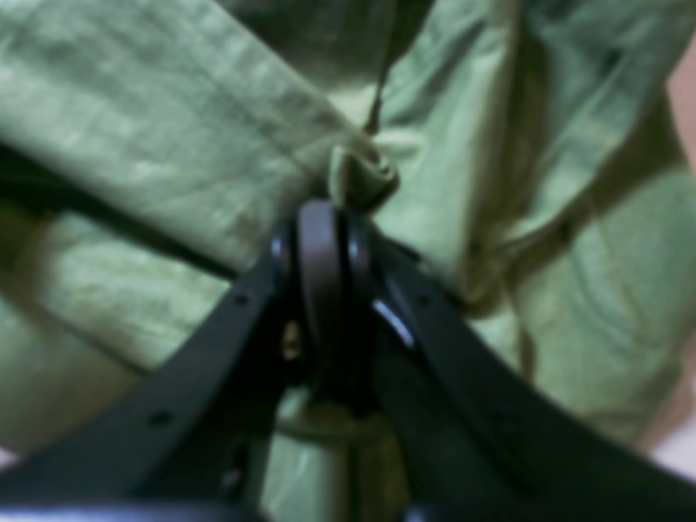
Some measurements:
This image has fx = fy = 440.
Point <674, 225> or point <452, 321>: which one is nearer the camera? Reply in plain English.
That would be point <452, 321>.
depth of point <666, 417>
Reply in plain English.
94 millimeters or so.
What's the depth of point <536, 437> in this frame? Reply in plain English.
Estimated at 54 millimeters.
